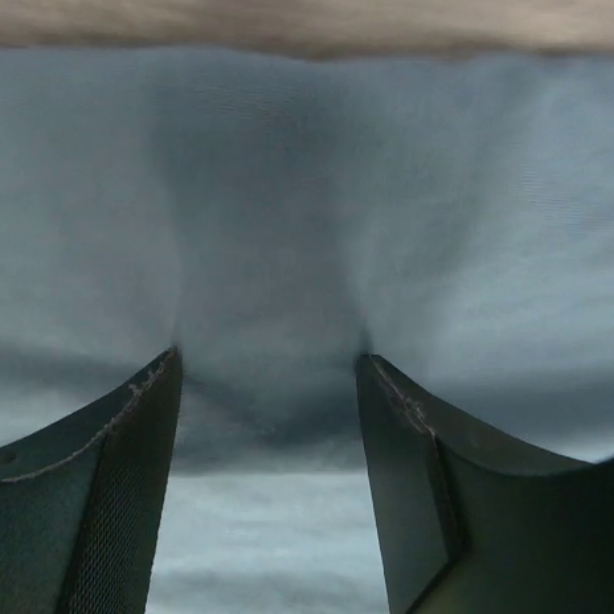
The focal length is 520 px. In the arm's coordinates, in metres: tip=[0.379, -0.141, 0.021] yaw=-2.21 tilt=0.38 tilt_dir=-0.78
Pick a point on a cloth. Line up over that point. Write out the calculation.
Cloth: pixel (487, 220)
Going straight down, the gripper lands at: (272, 354)
Offset right in the image ≈ 0.057 m
Offset up in the image ≈ 0.041 m
Image right, in the arm's axes = (cos(yaw), sin(yaw)) = (cos(-2.21), sin(-2.21)) = (-0.597, -0.803)
Image up, in the arm's axes = (-sin(yaw), cos(yaw)) = (0.803, -0.597)
Move = offset right * image right + offset up * image up = 0.057 * (-0.597, -0.803) + 0.041 * (0.803, -0.597) = (-0.001, -0.070) m
Goal = tip + move = (0.379, -0.141) + (-0.001, -0.070) = (0.378, -0.211) m
Distance to move = sqrt((-0.001)^2 + (-0.070)^2) = 0.070 m
Lined up already (within 0.02 m)? 0.070 >= 0.02, so no
